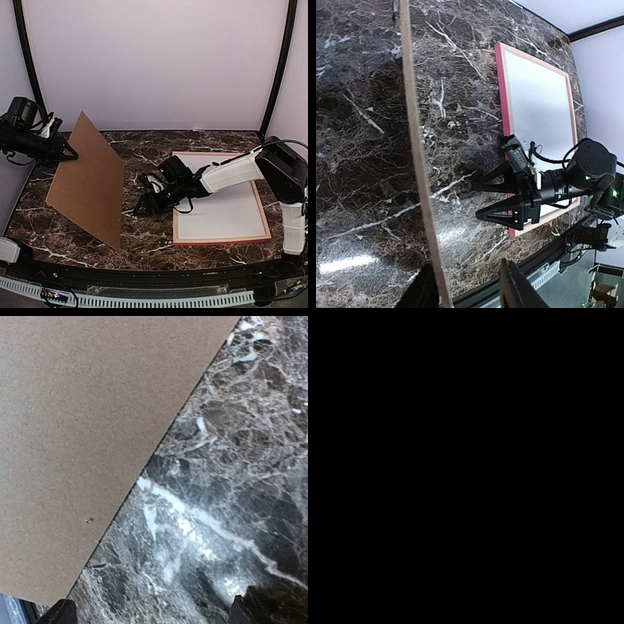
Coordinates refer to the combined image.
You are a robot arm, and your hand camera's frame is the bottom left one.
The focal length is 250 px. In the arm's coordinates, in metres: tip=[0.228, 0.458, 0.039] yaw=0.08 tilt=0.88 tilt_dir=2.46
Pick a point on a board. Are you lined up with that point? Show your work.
Board: at (35, 435)
Spot straight below the gripper: (188, 597)
Error right in the image ≈ -0.056 m
Error up in the image ≈ 0.082 m
Image right, in the arm's axes = (cos(yaw), sin(yaw)) = (cos(0.08), sin(0.08)) = (0.997, 0.080)
Image up, in the arm's axes = (-sin(yaw), cos(yaw)) = (-0.080, 0.997)
Move = error right × image right + error up × image up = -0.056 × (0.997, 0.080) + 0.082 × (-0.080, 0.997) = (-0.062, 0.077) m
Target = tip + move = (0.228, 0.458) + (-0.062, 0.077) = (0.166, 0.535) m
Distance to move = √((-0.062)² + 0.077²) = 0.099 m
Lined up (within 0.02 m)? 0.099 ≥ 0.02, so no
